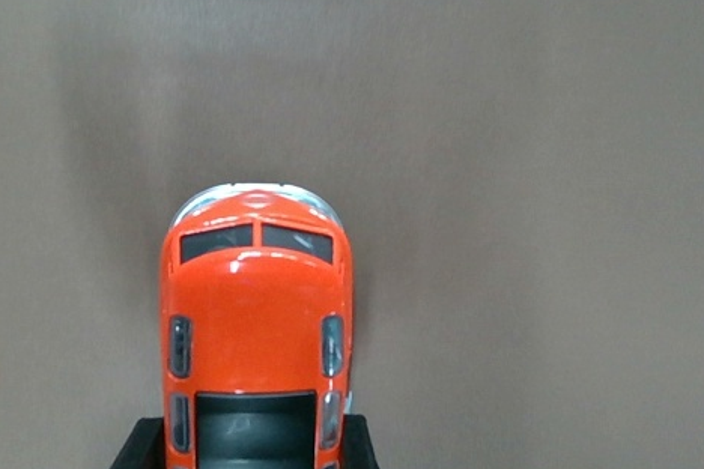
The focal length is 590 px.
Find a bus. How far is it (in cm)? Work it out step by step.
Position in the image: (256, 254)
Endpoints: (163, 382), (348, 382)
Size in the image = 348 − 163 = 185 px
True size ≈ 4.4 cm
Distance from the camera = focal length × true size / size in the image = 590 × 4.4 / 185 = 14.0 cm
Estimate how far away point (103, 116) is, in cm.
16.5
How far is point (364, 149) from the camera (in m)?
0.17
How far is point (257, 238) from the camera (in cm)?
13.2
